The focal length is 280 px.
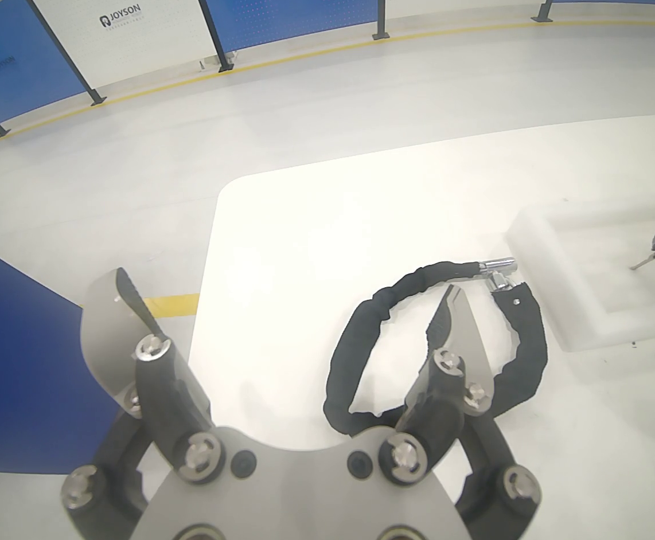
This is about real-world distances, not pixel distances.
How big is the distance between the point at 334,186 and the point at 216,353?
1.044 ft

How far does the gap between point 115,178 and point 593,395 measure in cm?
238.1

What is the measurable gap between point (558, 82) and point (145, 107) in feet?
10.563

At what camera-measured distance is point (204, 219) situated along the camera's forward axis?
1414 millimetres

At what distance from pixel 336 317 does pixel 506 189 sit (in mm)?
321

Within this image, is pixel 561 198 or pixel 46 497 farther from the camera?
pixel 46 497

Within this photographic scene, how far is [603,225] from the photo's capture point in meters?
0.355

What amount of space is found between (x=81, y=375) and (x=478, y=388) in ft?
3.149

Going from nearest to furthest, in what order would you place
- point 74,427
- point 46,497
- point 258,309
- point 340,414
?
point 340,414 < point 258,309 < point 74,427 < point 46,497

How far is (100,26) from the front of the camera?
208.8 cm

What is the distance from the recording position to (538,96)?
170.9 centimetres

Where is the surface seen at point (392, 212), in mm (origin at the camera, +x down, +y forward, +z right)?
(-85, 418, 97)

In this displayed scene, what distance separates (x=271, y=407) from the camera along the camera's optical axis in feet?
0.915

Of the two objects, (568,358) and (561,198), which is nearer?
(568,358)

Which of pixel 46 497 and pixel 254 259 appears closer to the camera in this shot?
pixel 254 259

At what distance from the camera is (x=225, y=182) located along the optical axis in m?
1.566

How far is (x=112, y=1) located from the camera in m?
1.962

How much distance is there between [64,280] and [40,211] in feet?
2.756

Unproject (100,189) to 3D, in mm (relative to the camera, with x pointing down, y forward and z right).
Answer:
(-548, 1694, -1531)

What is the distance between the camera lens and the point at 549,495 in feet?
0.710

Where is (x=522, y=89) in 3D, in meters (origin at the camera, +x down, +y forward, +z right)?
(-1.153, 1.764, 1.248)

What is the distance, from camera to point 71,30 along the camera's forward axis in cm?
205.2

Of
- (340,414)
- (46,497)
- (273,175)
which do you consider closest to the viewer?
(340,414)
